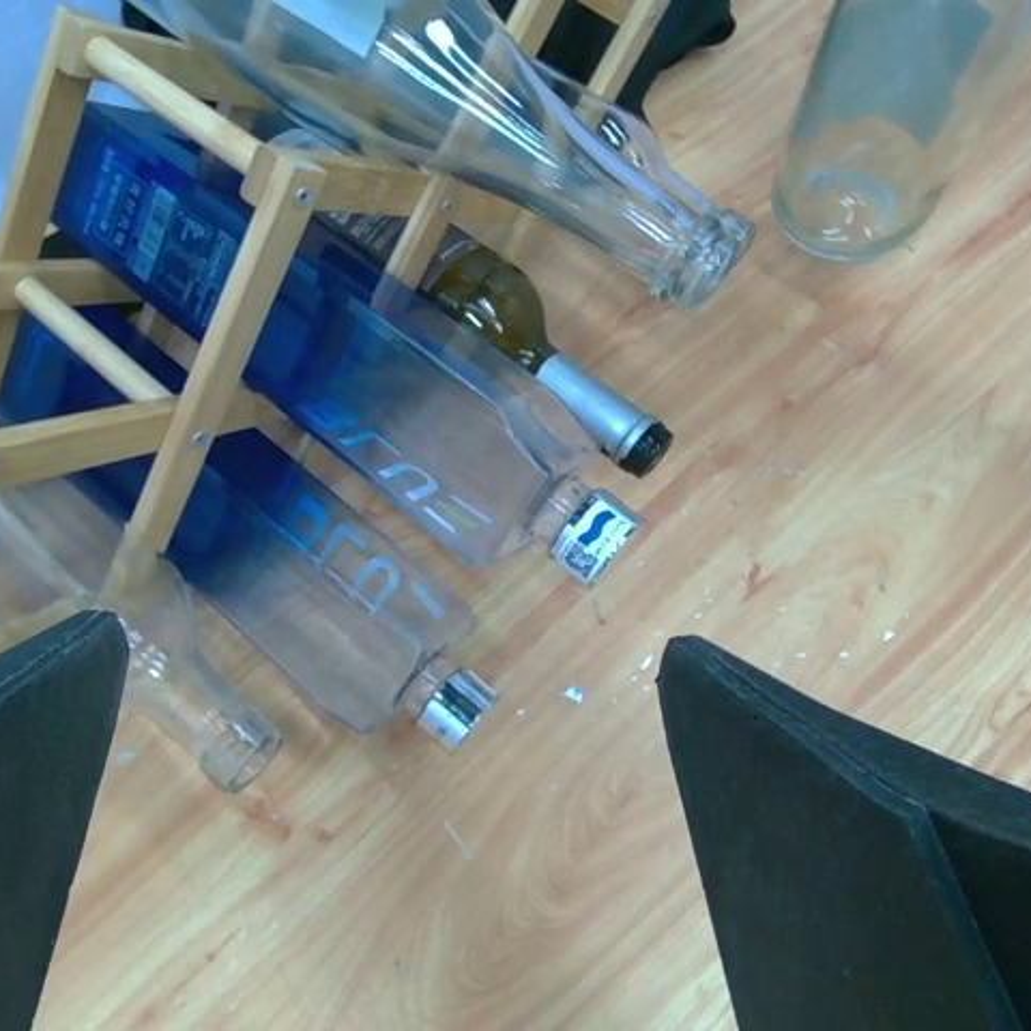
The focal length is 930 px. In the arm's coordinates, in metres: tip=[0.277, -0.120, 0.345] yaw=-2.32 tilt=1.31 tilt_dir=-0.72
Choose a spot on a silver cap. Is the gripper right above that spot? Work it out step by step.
Silver cap: pixel (460, 699)
Going straight down, the gripper lands at: (456, 853)
Offset right in the picture ≈ 0.005 m
Offset up in the picture ≈ 0.054 m
Picture right, in the arm's axes = (cos(yaw), sin(yaw)) = (cos(-2.32), sin(-2.32)) = (-0.681, -0.732)
Picture up, in the arm's axes = (-sin(yaw), cos(yaw)) = (0.732, -0.681)
Move = offset right × picture right + offset up × picture up = 0.005 × (-0.681, -0.732) + 0.054 × (0.732, -0.681) = (0.036, -0.040) m
Goal = tip + move = (0.277, -0.120) + (0.036, -0.040) = (0.313, -0.160) m
Distance to move = √(0.036² + (-0.040)²) = 0.054 m
Lined up (within 0.02 m)? 0.054 ≥ 0.02, so no
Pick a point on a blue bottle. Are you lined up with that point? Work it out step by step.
Blue bottle: pixel (434, 417)
Going straight down, the gripper lands at: (456, 853)
Offset right in the picture ≈ -0.002 m
Offset up in the picture ≈ 0.143 m
Picture right, in the arm's axes = (cos(yaw), sin(yaw)) = (cos(-2.32), sin(-2.32)) = (-0.681, -0.732)
Picture up, in the arm's axes = (-sin(yaw), cos(yaw)) = (0.732, -0.681)
Move = offset right × picture right + offset up × picture up = -0.002 × (-0.681, -0.732) + 0.143 × (0.732, -0.681) = (0.106, -0.096) m
Goal = tip + move = (0.277, -0.120) + (0.106, -0.096) = (0.383, -0.216) m
Distance to move = √(0.106² + (-0.096)²) = 0.143 m
Lined up (within 0.02 m)? 0.143 ≥ 0.02, so no
